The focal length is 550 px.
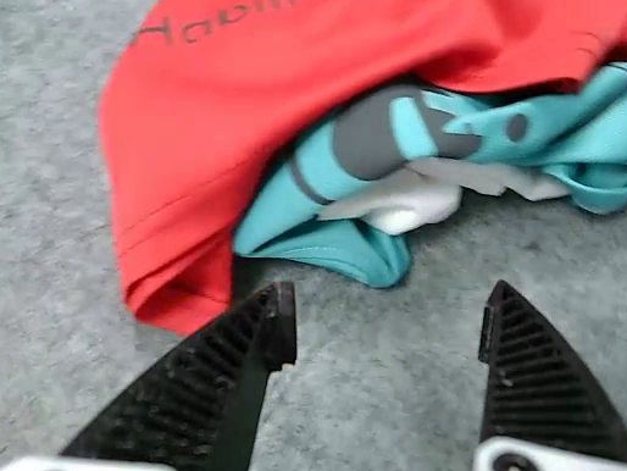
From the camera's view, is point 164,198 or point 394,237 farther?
point 394,237

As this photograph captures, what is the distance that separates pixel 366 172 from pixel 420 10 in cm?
5.7

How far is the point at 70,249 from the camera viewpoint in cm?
21.2

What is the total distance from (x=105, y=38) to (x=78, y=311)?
116 millimetres

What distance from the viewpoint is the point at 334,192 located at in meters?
0.17

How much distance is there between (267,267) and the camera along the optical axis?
0.726 feet

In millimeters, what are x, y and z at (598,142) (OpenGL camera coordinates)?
(100, 33, -193)

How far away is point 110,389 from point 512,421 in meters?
0.15

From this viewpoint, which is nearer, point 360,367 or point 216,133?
point 216,133

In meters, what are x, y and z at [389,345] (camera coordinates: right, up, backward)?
(0.029, -0.042, -0.215)

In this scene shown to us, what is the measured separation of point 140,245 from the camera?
0.591 feet

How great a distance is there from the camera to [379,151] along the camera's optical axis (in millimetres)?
165

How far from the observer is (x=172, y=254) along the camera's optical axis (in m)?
0.18

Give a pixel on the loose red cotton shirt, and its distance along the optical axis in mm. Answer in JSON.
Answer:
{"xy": [404, 20], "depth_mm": 176}

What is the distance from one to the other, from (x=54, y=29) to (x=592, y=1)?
20.9 cm

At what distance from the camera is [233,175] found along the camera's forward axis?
17.1cm

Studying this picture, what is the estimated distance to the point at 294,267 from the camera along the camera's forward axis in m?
0.22
